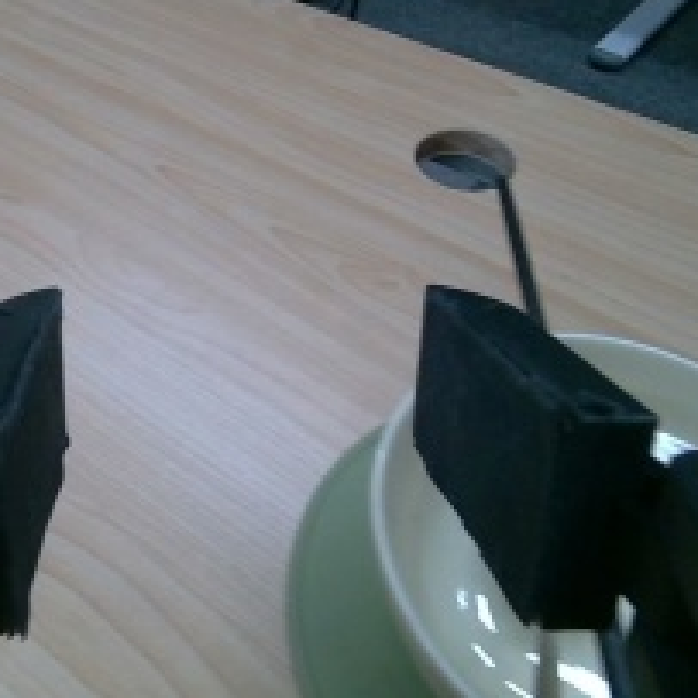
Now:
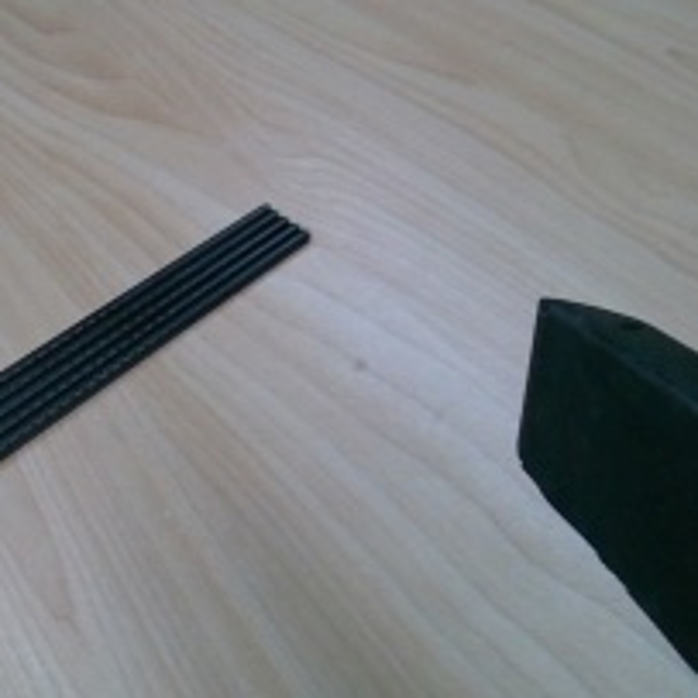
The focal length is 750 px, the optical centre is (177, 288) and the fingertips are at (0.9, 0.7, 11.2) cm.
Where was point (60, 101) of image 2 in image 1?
out of view
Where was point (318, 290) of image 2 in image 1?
out of view
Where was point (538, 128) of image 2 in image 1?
[60, 233]
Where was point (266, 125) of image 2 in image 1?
out of view
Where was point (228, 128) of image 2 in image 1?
out of view
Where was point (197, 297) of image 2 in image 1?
out of view
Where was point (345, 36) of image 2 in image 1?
out of view
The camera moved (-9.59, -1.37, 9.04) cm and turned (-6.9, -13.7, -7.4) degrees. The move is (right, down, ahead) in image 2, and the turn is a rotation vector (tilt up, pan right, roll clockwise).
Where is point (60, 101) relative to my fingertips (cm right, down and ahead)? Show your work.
Match in image 1: out of view, so can't triangulate
Depth ≈ 33.5 cm
Right of the camera = (x - centre x) * depth / focal length = (60 - 177) * 33.5 / 750 = -5.2 cm
Down from the camera = (y - centre y) * depth / focal length = (101 - 288) * 33.5 / 750 = -8.4 cm
Offset = (right, down, depth) - fingertips = (-5.2, -8.4, 33.5) - (0.9, 0.7, 11.2) = (-6.1, -9.1, 22.3) cm
If I closed now, would that point be between the fingertips? no
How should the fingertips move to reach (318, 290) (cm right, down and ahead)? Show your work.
Match in image 1: out of view, so can't triangulate
Depth ≈ 25.1 cm
Right of the camera = (x - centre x) * depth / focal length = (318 - 177) * 25.1 / 750 = 4.7 cm
Down from the camera = (y - centre y) * depth / focal length = (290 - 288) * 25.1 / 750 = 0.1 cm
Offset = (right, down, depth) - fingertips = (4.7, 0.1, 25.1) - (0.9, 0.7, 11.2) = (3.8, -0.6, 13.9) cm
If I closed now, would that point be between the fingertips? no
